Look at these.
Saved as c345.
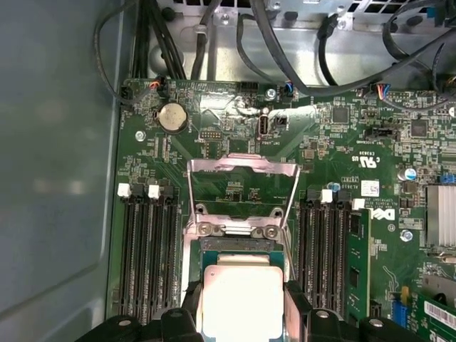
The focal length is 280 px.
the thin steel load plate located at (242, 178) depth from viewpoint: 8.0 inches.
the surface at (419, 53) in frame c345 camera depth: 7.5 inches.
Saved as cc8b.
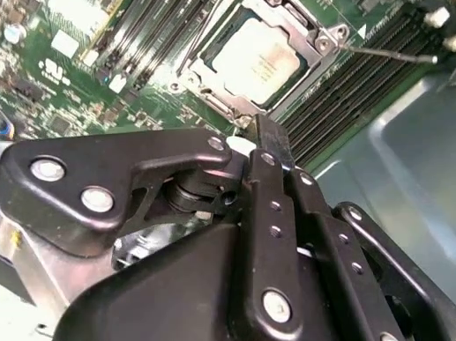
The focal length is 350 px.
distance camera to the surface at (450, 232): 6.2 inches.
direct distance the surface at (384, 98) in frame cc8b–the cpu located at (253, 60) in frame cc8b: 3.7 inches.
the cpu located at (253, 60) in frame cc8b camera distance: 8.2 inches.
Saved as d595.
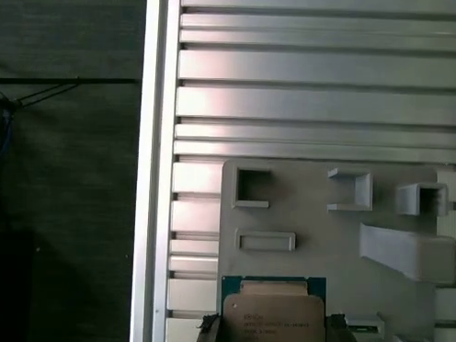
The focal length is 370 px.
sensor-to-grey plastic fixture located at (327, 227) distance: 14.1 inches.
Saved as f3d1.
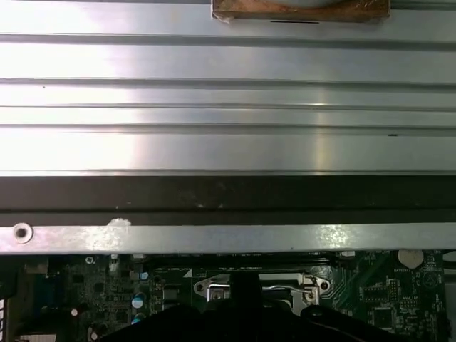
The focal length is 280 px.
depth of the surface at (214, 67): 9.7 inches.
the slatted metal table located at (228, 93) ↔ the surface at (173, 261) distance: 5.8 inches.
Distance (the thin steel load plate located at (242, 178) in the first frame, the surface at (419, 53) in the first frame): 5.8 inches.
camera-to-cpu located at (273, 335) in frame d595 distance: 5.7 inches.
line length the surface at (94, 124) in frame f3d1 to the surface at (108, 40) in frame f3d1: 3.0 inches.
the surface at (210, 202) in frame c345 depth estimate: 8.0 inches.
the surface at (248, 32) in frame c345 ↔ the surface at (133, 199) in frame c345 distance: 6.2 inches.
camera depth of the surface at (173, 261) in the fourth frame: 8.3 inches.
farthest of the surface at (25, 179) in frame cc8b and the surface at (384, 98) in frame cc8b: The surface at (384, 98) in frame cc8b.
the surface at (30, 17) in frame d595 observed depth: 53.2 inches.
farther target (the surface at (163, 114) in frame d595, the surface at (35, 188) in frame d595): The surface at (35, 188) in frame d595.
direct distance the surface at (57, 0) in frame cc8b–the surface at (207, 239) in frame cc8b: 7.4 inches.
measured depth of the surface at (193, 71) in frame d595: 15.4 inches.
